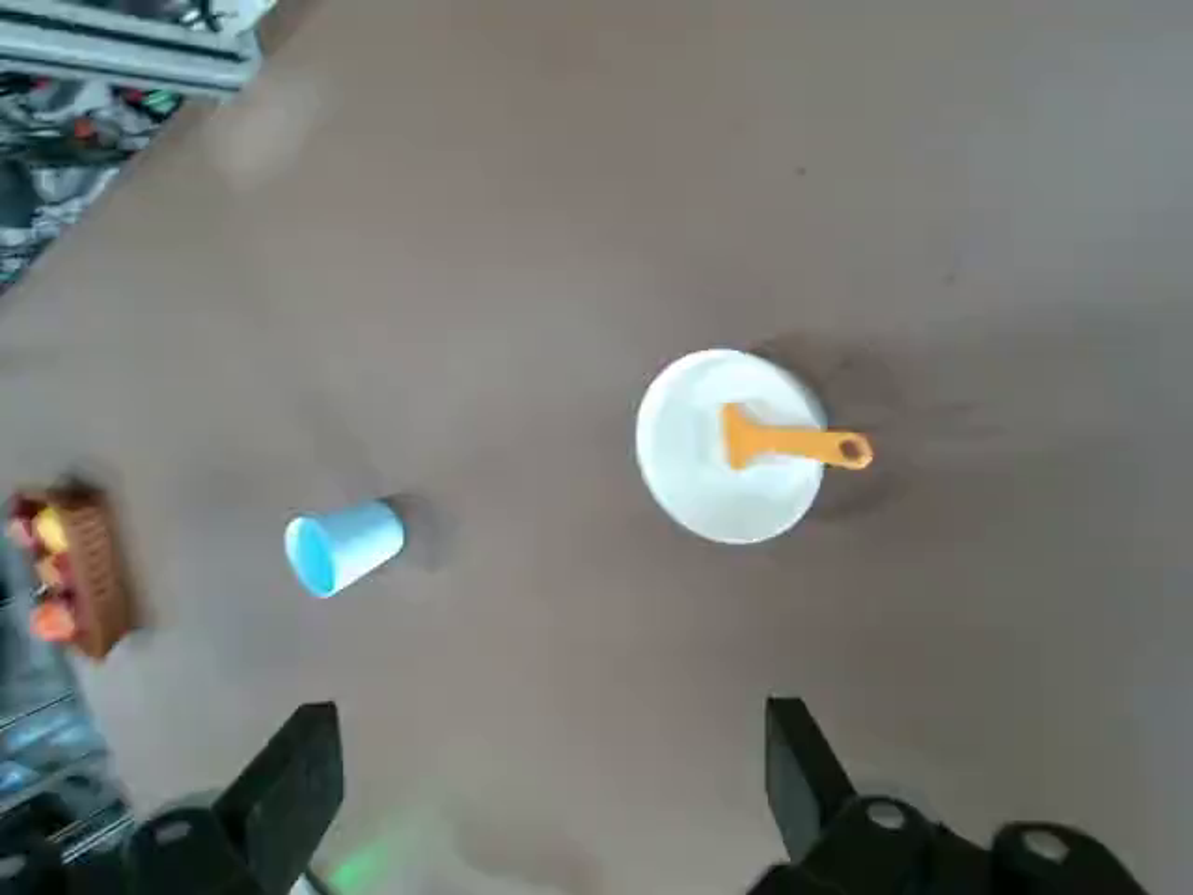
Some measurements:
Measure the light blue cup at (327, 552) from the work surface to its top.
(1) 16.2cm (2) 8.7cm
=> (2)
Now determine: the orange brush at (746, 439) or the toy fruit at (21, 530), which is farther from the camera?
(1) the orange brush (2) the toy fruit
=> (2)
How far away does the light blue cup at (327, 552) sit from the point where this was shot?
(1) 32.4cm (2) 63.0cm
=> (2)
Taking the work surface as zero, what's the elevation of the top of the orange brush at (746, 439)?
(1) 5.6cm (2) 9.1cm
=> (1)
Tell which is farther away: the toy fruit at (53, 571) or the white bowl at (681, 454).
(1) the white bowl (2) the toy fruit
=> (2)
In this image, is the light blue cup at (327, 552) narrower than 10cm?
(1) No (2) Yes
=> (2)
